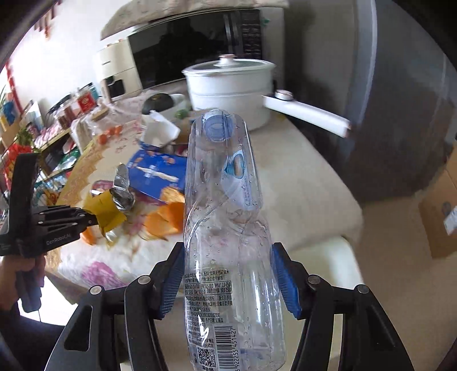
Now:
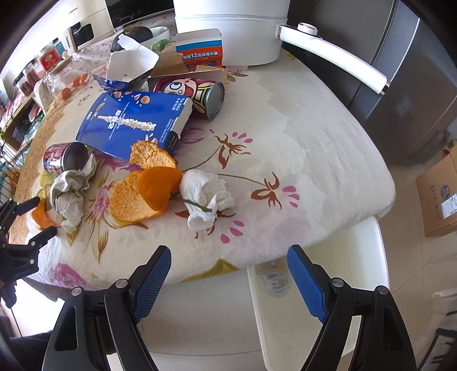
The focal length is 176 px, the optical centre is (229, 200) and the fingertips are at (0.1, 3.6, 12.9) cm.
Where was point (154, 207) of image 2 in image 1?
[174, 225]
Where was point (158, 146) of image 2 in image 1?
[179, 191]
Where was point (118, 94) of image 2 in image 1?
[151, 153]
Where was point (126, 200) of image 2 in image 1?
[156, 222]
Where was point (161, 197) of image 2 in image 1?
[179, 220]
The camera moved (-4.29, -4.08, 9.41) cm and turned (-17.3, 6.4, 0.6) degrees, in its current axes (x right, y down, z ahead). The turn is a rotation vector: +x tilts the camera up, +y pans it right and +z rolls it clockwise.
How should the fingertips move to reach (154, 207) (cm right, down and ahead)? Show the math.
In image 1: (174, 225)
Lens distortion: small
Corrected for the turn = (174, 225) rotated by (17.3, -6.4, -0.6) degrees = (151, 172)
Disparity in y = 172 - 207 = -35 px
Pixels from centre = 172 - 200 = -28 px
Depth = (focal length * move down - pixels from centre * move ahead) / disparity = (176 * (-4.08) - (-28) * 9.41) / (-35) = (-718.08 - (-263.48)) / (-35) = -454.6 / (-35) = 13.0 cm
Right of the camera ≈ -5.9 cm
Down from the camera ≈ 0.5 cm
Offset = (right, down, depth) - fingertips = (-5.9, 0.5, 13.0) - (0.1, 3.6, 12.9) = (-6.0, -3.1, 0.1) cm
Between the fingers? no
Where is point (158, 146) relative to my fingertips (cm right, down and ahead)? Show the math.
In image 1: (179, 191)
Lens distortion: too large to triangulate
Estimated depth ≈ 16.0 cm
Right of the camera ≈ -7.1 cm
Down from the camera ≈ -5.4 cm
Offset = (right, down, depth) - fingertips = (-7.1, -5.4, 16.0) - (0.1, 3.6, 12.9) = (-7.2, -9.0, 3.1) cm
Between the fingers? no
